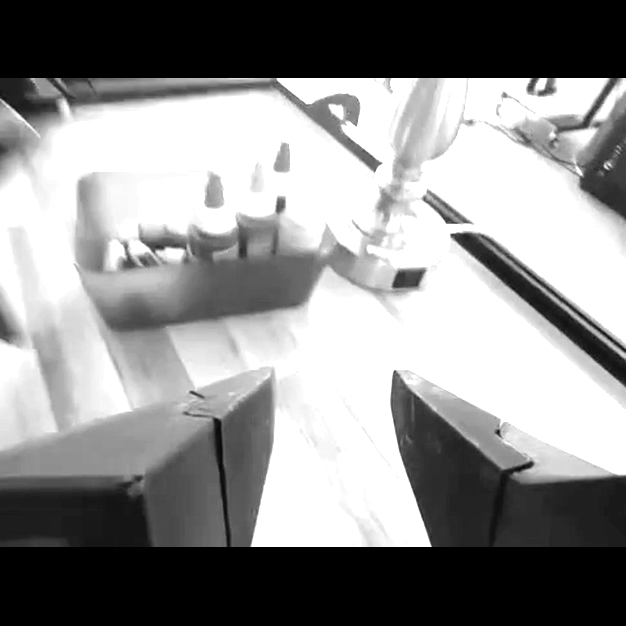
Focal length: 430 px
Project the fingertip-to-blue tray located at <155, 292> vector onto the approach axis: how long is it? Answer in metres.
0.18
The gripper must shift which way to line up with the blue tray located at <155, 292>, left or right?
left
